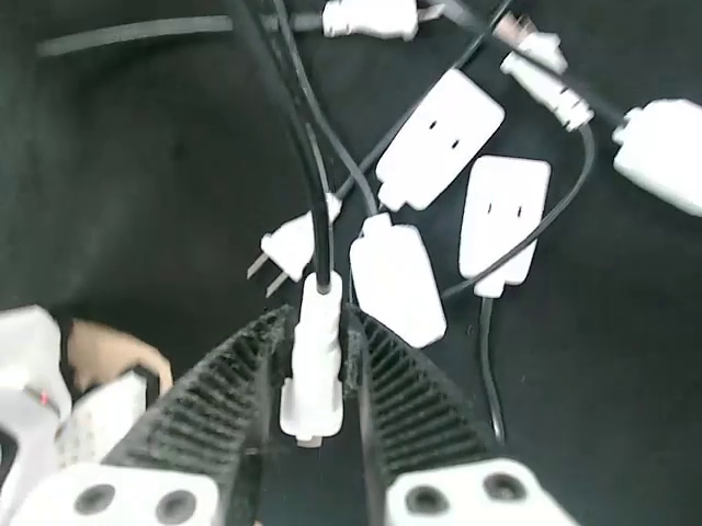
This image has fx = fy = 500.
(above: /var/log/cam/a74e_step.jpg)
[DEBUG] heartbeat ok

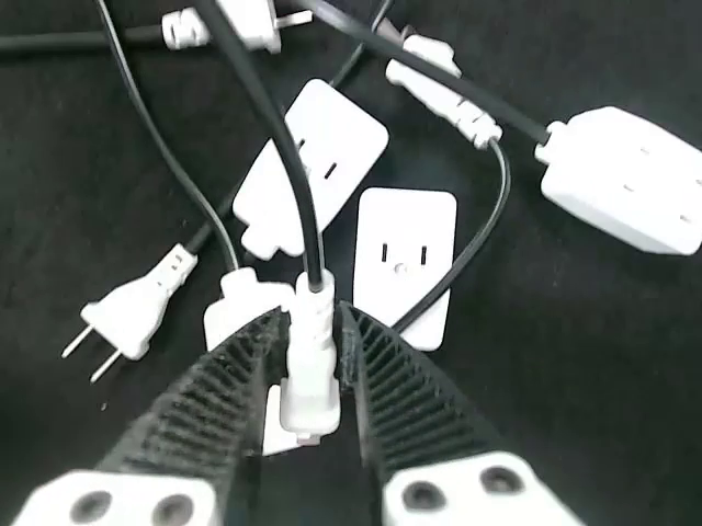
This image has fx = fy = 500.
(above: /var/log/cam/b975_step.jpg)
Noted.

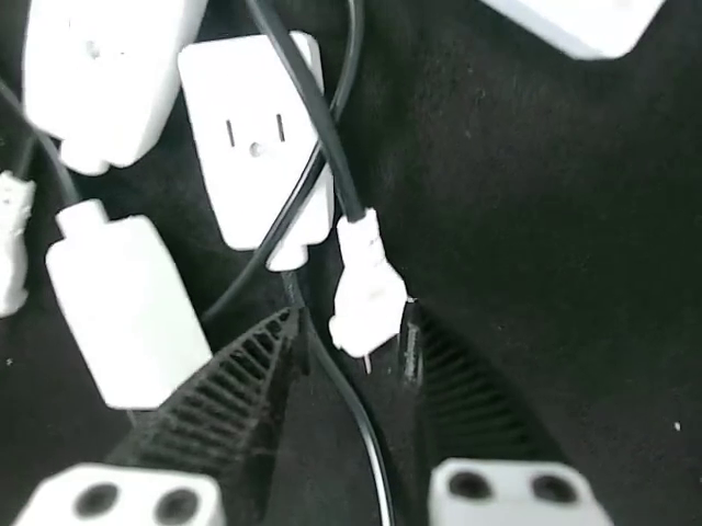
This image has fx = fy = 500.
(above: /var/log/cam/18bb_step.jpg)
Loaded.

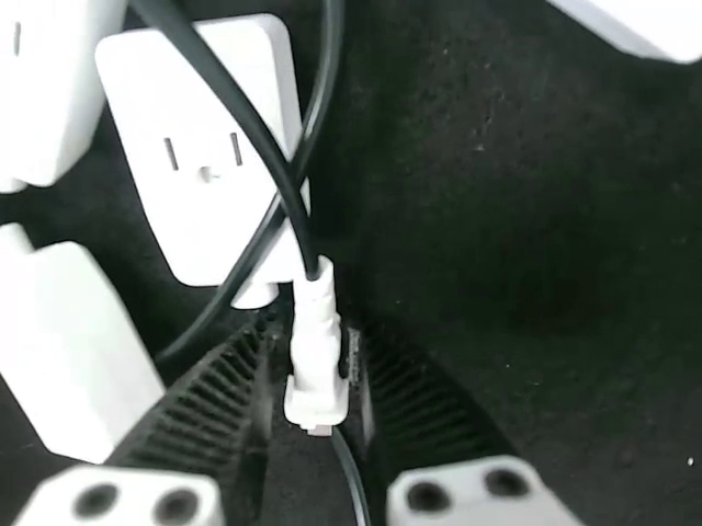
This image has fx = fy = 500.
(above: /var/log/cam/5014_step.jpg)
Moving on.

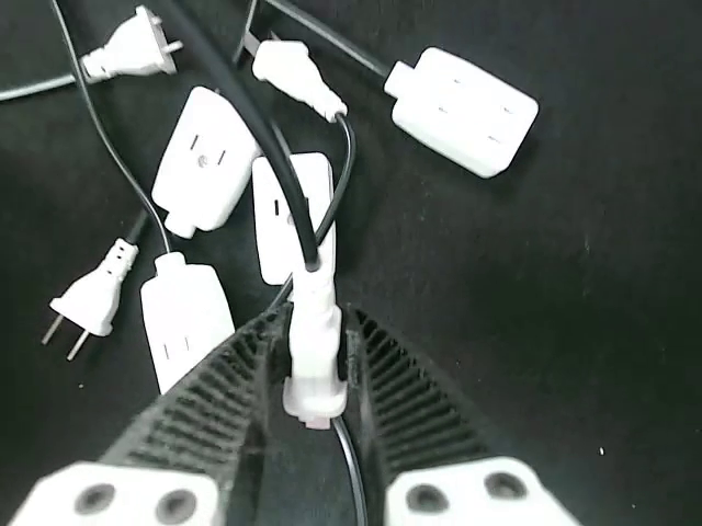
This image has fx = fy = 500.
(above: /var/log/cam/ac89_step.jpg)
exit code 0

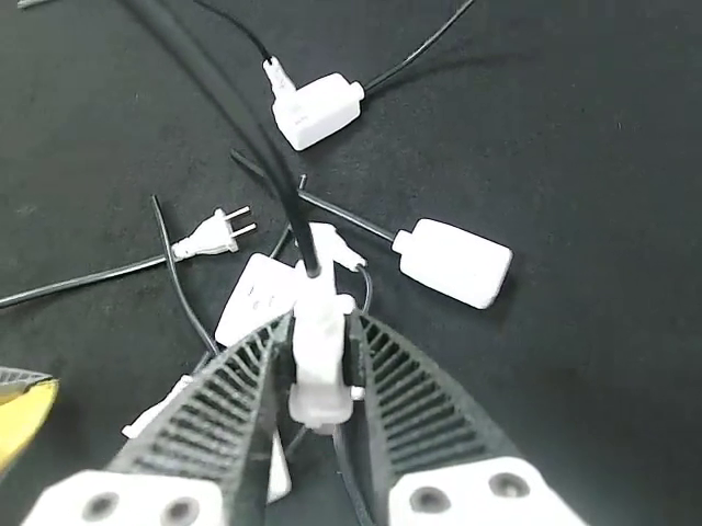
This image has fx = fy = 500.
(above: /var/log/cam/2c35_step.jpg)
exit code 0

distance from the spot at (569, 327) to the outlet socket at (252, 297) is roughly 0.15 metres
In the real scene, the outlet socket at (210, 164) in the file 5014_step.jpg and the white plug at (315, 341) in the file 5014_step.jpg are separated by 0.05 metres, point to point.
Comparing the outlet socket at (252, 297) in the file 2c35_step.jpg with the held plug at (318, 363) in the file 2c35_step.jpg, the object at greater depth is the outlet socket.
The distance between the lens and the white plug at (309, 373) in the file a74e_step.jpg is 0.13 metres.
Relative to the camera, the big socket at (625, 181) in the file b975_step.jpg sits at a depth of 0.14 metres.
